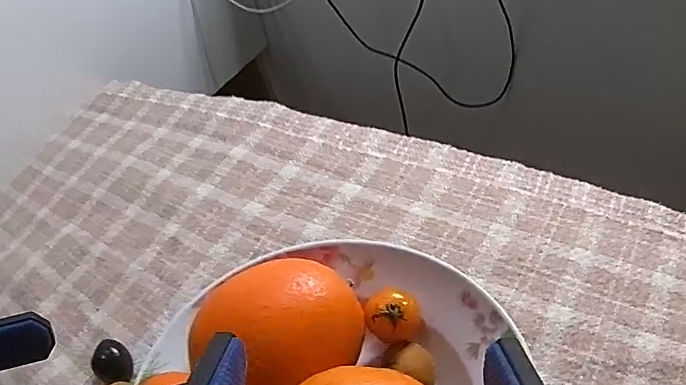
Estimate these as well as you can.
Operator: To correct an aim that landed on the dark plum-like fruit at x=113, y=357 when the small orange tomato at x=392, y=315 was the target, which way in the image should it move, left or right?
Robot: right
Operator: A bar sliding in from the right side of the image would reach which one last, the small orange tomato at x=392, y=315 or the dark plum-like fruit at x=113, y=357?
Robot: the dark plum-like fruit
